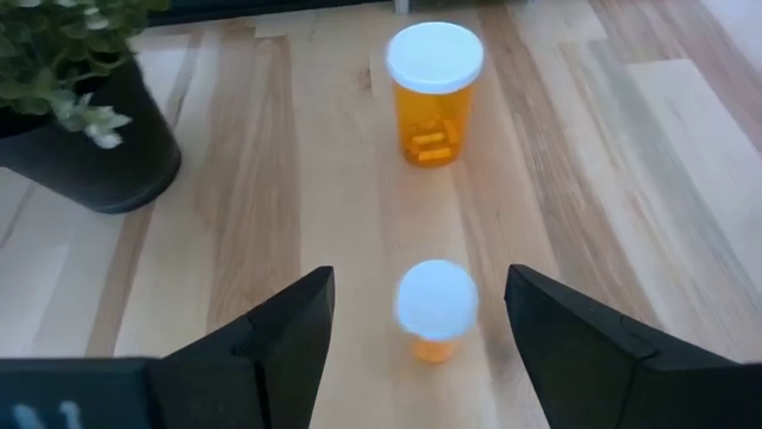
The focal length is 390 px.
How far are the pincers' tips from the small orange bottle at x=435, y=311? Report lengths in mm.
21 mm
